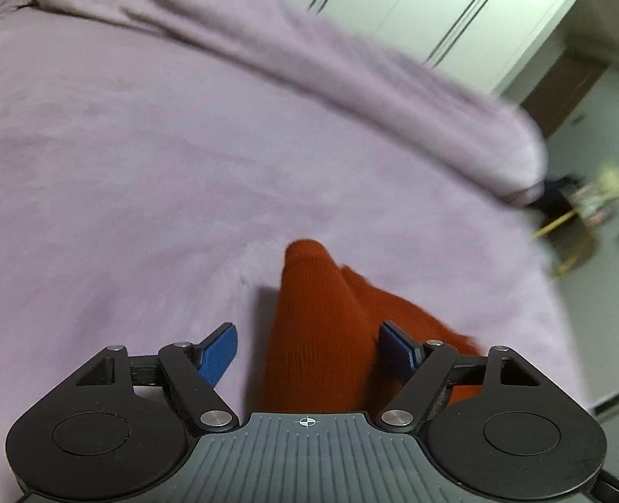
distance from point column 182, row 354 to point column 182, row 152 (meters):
0.224
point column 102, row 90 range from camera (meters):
0.263
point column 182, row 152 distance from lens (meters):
0.258
